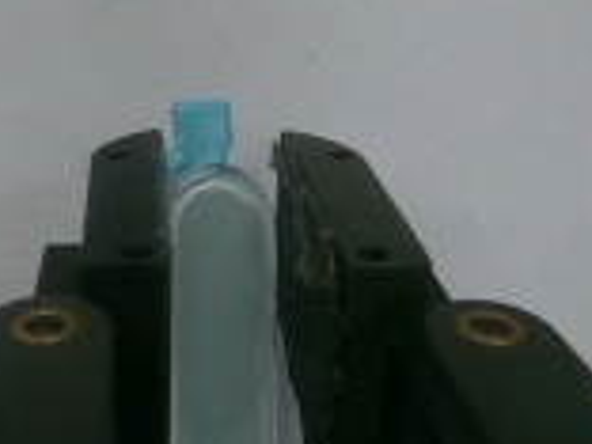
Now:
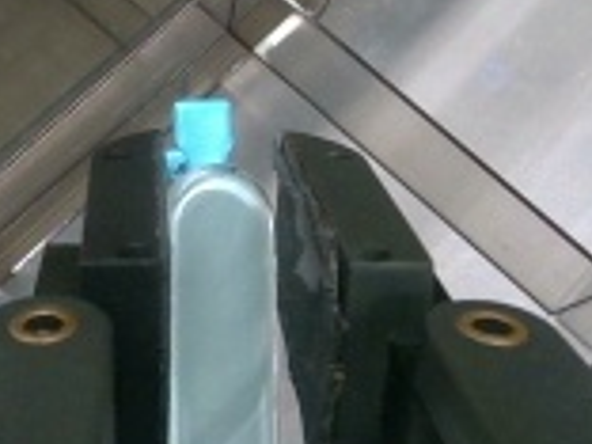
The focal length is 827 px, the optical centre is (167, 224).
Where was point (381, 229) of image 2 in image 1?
on the gripper
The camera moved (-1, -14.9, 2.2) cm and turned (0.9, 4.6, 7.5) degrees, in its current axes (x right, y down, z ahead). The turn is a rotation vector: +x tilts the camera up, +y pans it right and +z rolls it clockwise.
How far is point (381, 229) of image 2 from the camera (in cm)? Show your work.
In image 1: it moves with the camera, so can't triangulate
Depth ≈ 8.6 cm
